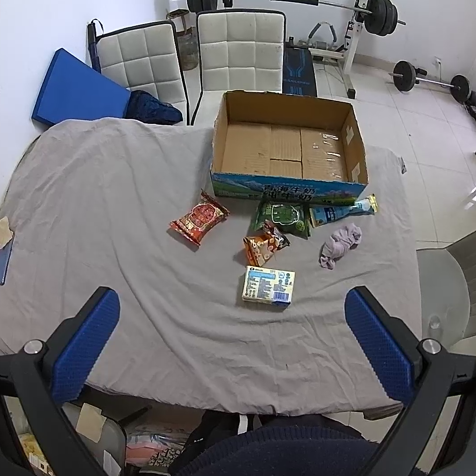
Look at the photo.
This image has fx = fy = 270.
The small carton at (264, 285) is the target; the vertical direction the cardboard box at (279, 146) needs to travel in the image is down.
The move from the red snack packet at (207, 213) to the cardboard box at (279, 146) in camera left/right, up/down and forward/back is 17.5 centimetres to the right, 16.7 centimetres up and 9.5 centimetres forward.
